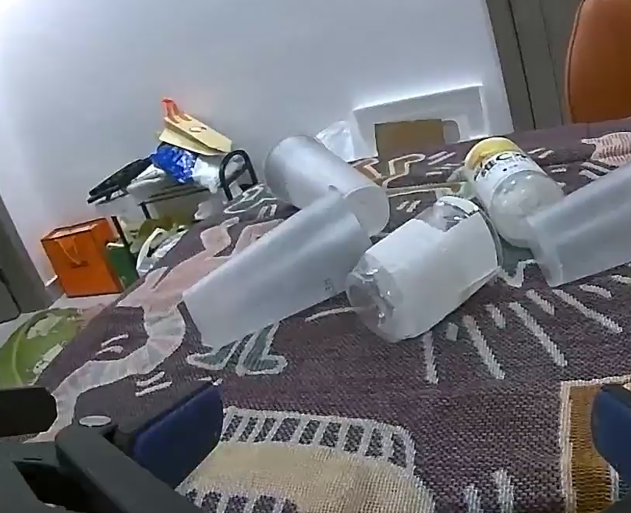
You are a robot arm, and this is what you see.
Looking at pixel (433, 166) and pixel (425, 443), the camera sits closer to pixel (425, 443).
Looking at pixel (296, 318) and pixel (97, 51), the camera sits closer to pixel (296, 318).
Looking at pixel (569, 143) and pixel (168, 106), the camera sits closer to pixel (569, 143).
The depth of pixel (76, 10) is 2.185 metres.
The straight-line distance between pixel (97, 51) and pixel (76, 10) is 0.210 metres.
